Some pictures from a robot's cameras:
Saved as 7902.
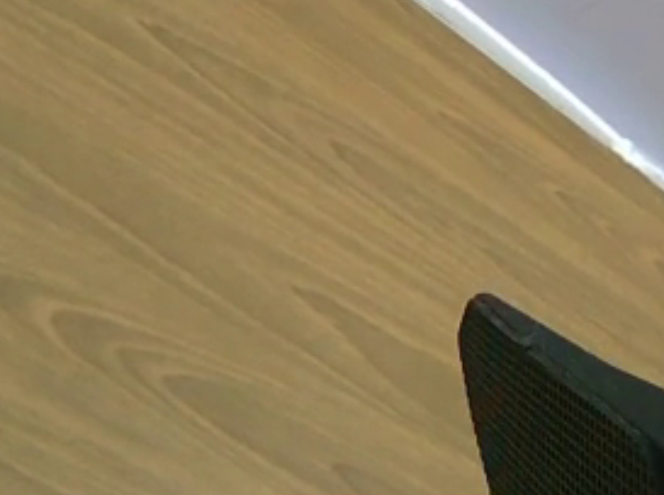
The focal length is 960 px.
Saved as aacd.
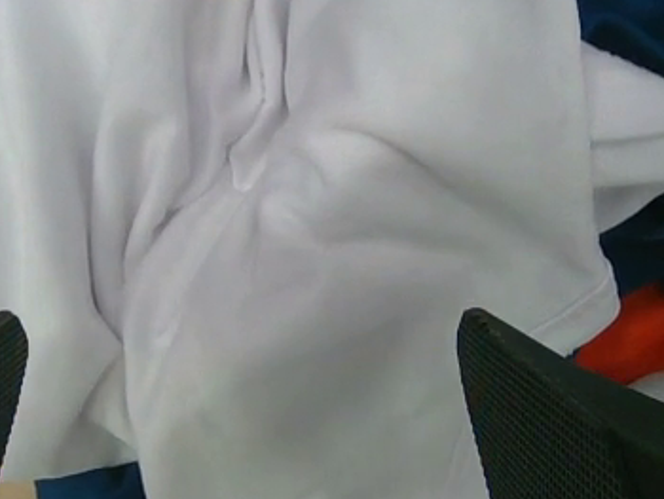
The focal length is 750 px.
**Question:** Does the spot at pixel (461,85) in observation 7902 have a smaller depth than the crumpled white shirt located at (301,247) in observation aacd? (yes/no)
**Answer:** no

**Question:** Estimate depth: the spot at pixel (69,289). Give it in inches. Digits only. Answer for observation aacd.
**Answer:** 7.2

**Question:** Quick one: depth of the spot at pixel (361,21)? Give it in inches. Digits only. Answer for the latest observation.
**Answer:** 6.8

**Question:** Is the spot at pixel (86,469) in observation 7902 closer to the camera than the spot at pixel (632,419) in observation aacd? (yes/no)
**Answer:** no

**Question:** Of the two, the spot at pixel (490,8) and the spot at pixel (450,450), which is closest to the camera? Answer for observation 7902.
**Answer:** spot at pixel (450,450)

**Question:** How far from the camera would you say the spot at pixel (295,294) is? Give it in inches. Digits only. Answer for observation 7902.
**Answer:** 18.8

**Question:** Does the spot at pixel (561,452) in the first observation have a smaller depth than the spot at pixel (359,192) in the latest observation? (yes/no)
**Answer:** yes

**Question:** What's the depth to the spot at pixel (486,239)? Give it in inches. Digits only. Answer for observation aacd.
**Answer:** 6.9

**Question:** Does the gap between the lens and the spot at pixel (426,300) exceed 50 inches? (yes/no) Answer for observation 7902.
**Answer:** no

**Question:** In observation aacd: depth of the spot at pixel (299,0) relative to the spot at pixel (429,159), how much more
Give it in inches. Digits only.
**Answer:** 1.0

